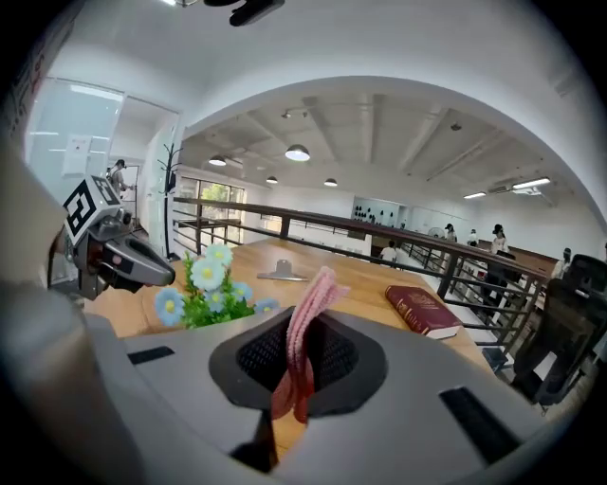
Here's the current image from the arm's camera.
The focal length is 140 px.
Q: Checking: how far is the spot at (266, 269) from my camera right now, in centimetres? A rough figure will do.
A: Roughly 52 centimetres
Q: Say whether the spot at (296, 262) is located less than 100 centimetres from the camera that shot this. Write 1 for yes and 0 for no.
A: 1
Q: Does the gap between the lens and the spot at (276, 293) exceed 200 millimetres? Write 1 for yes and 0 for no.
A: 1
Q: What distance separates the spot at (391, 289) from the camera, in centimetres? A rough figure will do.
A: Roughly 43 centimetres
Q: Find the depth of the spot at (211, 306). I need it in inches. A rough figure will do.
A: Roughly 6 inches
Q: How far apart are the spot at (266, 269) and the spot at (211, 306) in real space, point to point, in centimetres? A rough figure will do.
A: Roughly 38 centimetres
